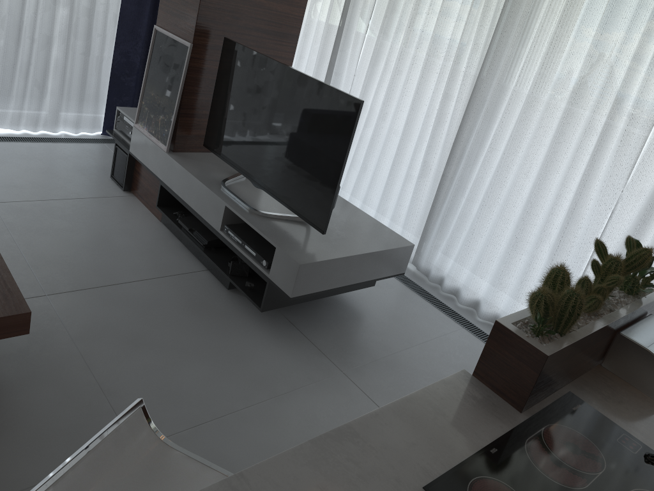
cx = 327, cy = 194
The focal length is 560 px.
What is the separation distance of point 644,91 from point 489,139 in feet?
3.13

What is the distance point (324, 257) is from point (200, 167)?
115 cm

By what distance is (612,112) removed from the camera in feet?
9.91

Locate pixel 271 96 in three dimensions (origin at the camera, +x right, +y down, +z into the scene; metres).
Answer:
(-0.31, -0.54, 3.10)

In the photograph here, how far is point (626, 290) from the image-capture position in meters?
2.14

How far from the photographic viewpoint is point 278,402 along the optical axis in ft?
8.21

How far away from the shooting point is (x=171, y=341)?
2.69m

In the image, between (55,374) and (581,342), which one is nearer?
(581,342)

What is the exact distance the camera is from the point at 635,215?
3041 millimetres

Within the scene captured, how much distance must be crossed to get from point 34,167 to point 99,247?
3.92 feet

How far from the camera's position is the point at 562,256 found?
10.8 ft

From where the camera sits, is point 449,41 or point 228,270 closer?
point 228,270

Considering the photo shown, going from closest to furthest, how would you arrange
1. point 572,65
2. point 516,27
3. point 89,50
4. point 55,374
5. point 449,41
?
1. point 55,374
2. point 572,65
3. point 516,27
4. point 449,41
5. point 89,50

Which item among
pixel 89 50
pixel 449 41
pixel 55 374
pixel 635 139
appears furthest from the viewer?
pixel 89 50

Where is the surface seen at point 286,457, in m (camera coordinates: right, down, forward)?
(-0.09, 0.58, 1.25)

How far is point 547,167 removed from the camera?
3309mm

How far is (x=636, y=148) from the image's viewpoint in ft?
9.79

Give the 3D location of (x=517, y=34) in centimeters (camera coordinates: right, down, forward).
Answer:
(114, -96, 338)

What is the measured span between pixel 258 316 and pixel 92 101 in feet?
9.34

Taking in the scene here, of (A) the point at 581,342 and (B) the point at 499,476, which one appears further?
(A) the point at 581,342

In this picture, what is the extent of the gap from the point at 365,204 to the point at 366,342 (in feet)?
5.01

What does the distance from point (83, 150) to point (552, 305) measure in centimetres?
402

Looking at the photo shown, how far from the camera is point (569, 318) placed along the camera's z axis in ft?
5.44
